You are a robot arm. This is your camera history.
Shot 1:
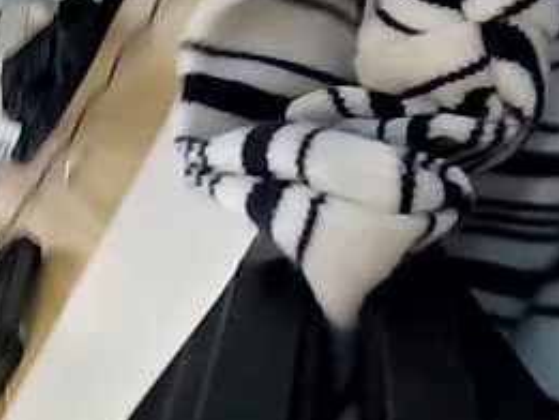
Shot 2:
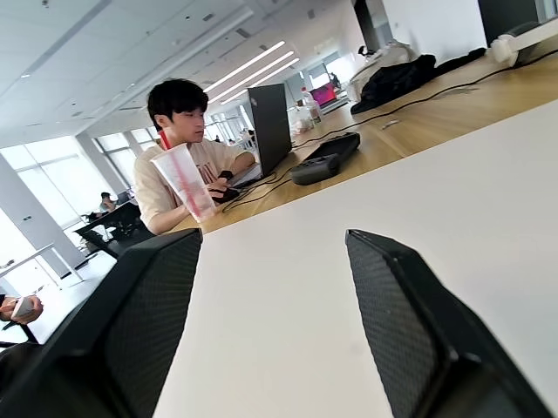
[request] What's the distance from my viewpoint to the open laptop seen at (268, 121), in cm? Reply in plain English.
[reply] The open laptop seen at (268, 121) has a depth from the camera of 79.5 centimeters.
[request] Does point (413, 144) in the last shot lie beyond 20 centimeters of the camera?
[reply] yes
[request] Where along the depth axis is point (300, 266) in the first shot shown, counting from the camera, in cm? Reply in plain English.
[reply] The distance from the camera to point (300, 266) in the first shot shown is 7.0 centimeters.
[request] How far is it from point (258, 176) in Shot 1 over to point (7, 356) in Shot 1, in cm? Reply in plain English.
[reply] The 3D distance between point (258, 176) in Shot 1 and point (7, 356) in Shot 1 comes to 48.3 centimeters.
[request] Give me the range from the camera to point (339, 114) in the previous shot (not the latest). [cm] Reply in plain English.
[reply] The estimated depth of point (339, 114) in the previous shot (not the latest) from the camera is 8.6 centimeters.
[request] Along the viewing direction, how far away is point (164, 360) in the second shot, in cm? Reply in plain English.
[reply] In camera coordinates, point (164, 360) in the second shot has a depth of 7.0 centimeters.
